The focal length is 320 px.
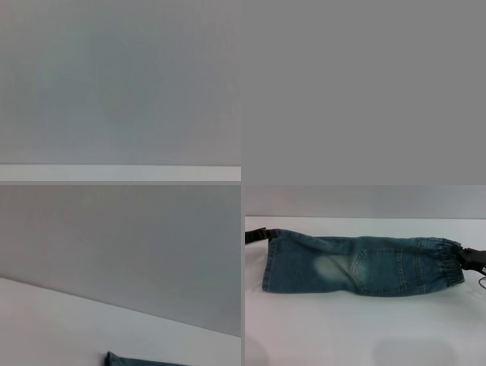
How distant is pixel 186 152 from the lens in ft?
1.423

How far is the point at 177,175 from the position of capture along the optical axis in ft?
1.380

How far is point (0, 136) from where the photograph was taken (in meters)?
0.602

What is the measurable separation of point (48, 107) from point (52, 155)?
3.66 inches

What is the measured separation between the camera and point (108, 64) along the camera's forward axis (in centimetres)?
42.7

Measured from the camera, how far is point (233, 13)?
33.6 cm

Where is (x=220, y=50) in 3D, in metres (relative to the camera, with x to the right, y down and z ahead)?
(0.108, -0.044, 0.357)

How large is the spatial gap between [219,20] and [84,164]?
12.28 inches

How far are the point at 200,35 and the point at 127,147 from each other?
199mm

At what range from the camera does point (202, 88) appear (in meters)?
0.385

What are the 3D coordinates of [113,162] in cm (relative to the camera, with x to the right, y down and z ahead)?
(-1.2, 11.0, 49.6)

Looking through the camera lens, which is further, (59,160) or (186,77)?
(59,160)

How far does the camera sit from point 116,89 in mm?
439

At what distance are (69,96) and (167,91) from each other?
0.156 meters

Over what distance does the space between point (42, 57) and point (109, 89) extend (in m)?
0.118

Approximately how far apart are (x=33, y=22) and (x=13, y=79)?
4.68 inches

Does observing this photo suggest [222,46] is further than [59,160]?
No

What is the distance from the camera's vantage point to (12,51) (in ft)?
1.651

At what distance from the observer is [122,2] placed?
381mm

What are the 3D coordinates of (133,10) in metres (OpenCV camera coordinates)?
(0.015, -0.094, 0.379)
